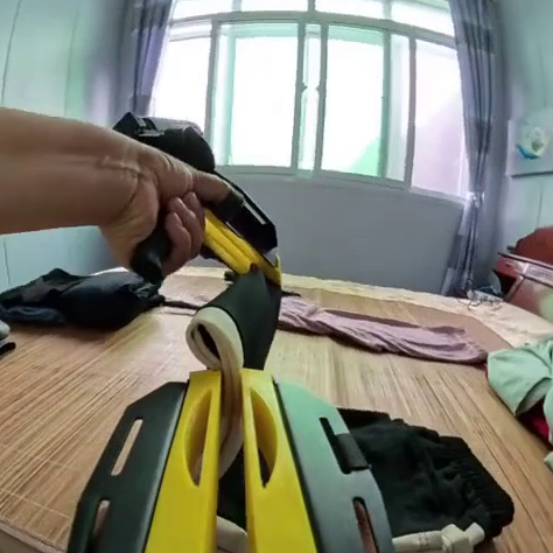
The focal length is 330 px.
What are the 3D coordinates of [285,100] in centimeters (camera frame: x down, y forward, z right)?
(-142.6, 254.5, 10.0)

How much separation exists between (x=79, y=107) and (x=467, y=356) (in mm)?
2682

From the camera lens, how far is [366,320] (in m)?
1.06

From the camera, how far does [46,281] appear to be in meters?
0.99

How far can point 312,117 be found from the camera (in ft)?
8.28

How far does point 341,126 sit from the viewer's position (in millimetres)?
2526

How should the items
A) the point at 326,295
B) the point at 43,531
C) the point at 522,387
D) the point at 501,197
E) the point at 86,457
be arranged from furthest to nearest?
1. the point at 501,197
2. the point at 326,295
3. the point at 522,387
4. the point at 86,457
5. the point at 43,531

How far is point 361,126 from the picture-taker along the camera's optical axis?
2.52 meters

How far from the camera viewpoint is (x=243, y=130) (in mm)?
2641

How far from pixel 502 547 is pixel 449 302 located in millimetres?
1644

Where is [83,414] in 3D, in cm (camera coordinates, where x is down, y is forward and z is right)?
(19.8, 41.2, -30.0)

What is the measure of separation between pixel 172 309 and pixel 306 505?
100.5cm

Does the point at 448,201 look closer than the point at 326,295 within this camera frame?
No

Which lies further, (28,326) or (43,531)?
(28,326)

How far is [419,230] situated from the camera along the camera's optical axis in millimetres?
2456

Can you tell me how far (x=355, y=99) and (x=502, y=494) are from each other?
2799 millimetres

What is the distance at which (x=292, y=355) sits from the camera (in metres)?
0.74

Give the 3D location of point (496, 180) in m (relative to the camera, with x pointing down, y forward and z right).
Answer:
(-0.877, 2.331, 1.726)

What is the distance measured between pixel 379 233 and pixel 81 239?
87.54 inches

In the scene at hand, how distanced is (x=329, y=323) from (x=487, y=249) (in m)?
2.19

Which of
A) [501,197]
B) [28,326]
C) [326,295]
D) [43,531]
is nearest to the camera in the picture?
[43,531]

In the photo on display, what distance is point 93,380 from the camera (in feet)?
1.71

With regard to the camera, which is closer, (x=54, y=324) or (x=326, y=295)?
(x=54, y=324)
